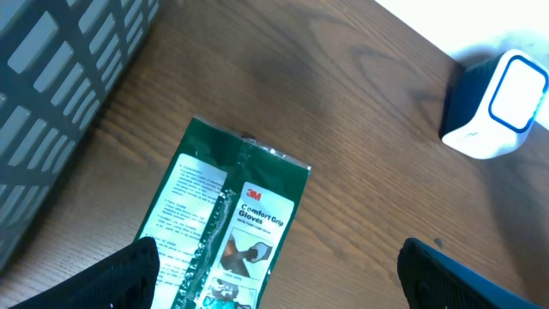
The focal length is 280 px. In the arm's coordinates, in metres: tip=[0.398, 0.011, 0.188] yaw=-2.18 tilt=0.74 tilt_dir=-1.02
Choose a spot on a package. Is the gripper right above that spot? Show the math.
Package: at (220, 215)
Where the gripper would land: (209, 227)
Error right in the picture ≈ 0.010 m
Error up in the picture ≈ 0.010 m
Picture right, in the arm's axes = (cos(yaw), sin(yaw)) = (cos(-2.18), sin(-2.18)) = (-0.572, -0.820)
Picture up, in the arm's axes = (-sin(yaw), cos(yaw)) = (0.820, -0.572)
Move = error right * picture right + error up * picture up = 0.010 * (-0.572, -0.820) + 0.010 * (0.820, -0.572) = (0.002, -0.014) m
New position = tip + move = (0.398, 0.011) + (0.002, -0.014) = (0.400, -0.003) m
Distance to move = sqrt(0.002^2 + (-0.014)^2) = 0.014 m
Lined up (within 0.02 m)? 0.014 < 0.02, so yes
